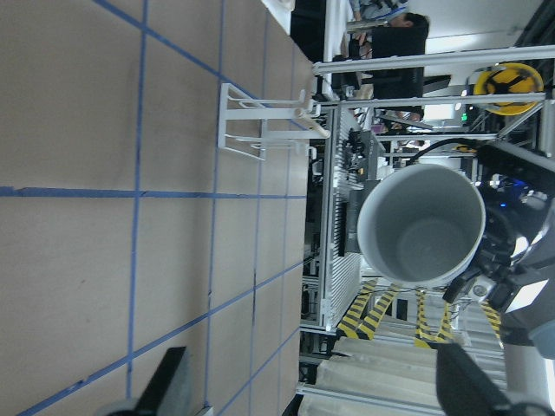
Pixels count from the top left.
(1) Project the fingertip-to-pale grey IKEA cup near [421, 225] vector onto the approach axis: how long is it? Use centimetres. Leave out the unit.
Solution: 22.1
(2) Say the move that gets the fingers lined up with the pale grey IKEA cup near [421, 225]. Use centimetres. Leave out the unit. Use signs: + is right and down.
Solution: (11.8, -1.8)
